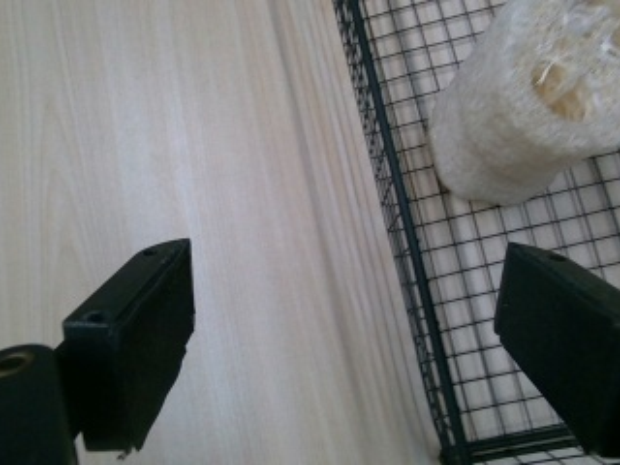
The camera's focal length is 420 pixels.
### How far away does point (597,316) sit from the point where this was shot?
Estimated at 6.9 cm.

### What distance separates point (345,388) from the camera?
Looks like 20.7 cm.

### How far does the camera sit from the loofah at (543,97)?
Somewhere near 13.9 cm.

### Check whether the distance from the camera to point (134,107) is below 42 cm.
Yep

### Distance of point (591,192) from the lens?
20.8 cm.

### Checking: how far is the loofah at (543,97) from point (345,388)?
I'd say 15.1 cm.

